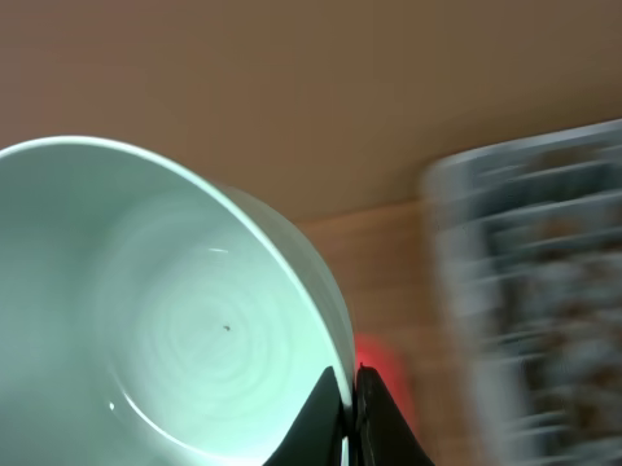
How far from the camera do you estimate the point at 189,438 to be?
0.138 m

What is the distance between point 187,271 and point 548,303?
0.306m

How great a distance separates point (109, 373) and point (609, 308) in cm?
34.8

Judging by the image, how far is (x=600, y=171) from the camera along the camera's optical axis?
1.122 feet

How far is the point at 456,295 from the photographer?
27.3cm

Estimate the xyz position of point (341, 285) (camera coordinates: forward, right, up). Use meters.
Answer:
(0.413, 0.031, -0.052)

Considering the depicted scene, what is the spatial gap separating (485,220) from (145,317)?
1.063ft

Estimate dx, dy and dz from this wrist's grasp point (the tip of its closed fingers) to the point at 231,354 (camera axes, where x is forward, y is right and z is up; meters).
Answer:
(0.040, -0.033, -0.003)

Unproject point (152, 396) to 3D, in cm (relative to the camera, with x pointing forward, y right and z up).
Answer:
(14.1, -5.1, -5.3)

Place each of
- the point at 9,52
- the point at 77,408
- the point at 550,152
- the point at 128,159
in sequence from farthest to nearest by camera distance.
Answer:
the point at 550,152, the point at 9,52, the point at 77,408, the point at 128,159

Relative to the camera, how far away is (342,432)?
0.073 m

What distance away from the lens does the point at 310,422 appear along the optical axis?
0.066 metres

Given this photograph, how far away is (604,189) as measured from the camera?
36.0cm

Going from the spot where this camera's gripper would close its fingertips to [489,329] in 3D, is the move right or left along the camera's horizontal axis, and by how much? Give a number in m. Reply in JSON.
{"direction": "right", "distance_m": 0.139}

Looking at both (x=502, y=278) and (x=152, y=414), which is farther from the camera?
(x=502, y=278)

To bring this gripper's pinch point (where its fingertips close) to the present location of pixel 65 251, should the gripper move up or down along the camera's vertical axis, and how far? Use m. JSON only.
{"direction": "up", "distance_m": 0.029}

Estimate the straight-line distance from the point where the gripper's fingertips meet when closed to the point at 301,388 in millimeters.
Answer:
36

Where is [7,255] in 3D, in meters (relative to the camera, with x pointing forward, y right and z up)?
(0.122, -0.083, -0.006)

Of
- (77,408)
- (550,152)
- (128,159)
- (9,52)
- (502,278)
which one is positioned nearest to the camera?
(128,159)

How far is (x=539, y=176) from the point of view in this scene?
13.62 inches

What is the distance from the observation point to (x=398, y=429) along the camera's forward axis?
0.064 m

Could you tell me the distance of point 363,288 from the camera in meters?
0.404

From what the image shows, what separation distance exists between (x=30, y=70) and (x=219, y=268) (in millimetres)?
274

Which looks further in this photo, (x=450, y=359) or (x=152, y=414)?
(x=450, y=359)

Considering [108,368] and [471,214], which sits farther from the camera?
[471,214]

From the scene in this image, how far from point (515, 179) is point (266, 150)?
0.218m
